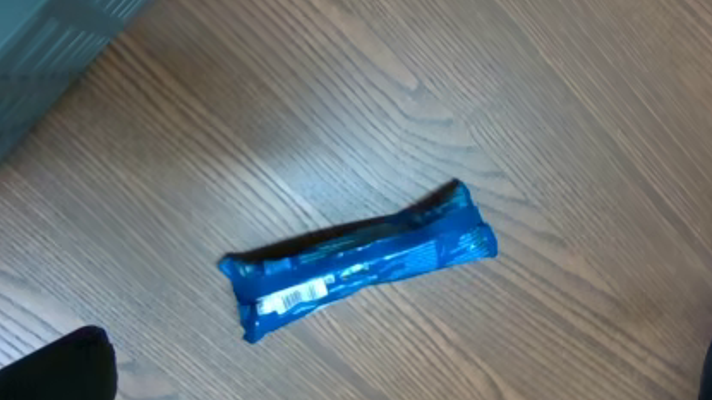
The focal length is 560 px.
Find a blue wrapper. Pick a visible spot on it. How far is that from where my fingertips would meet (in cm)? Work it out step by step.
Where the fingertips would meet: at (395, 360), depth ≈ 9.5 cm
Blue wrapper: at (301, 273), depth ≈ 37.7 cm
Forward = object depth − fingertip depth = 37.7 − 9.5 = 28.2 cm
Right of the fingertips ≈ -6.7 cm
Down from the fingertips ≈ 4.1 cm
Straight-line distance = √(forward² + right² + down²) = √(28.2² + (-6.7)² + 4.1²) = 29.3 cm
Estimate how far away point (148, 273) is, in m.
0.382
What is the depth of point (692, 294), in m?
0.514
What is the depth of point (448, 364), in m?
0.451
